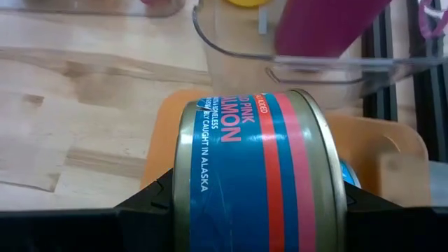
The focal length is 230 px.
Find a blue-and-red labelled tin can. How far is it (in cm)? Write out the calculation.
Pixel: (260, 202)
Edge pixels: (174, 172), (340, 170)
Size in pixels = √((340 − 174)² + (172 − 170)²) = 166 px
True size ≈ 4.9 cm
Distance = focal length × true size / size in pixels = 230 × 4.9 / 166 = 6.8 cm
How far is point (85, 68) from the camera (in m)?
0.240
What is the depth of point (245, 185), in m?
0.065
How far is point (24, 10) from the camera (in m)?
0.259
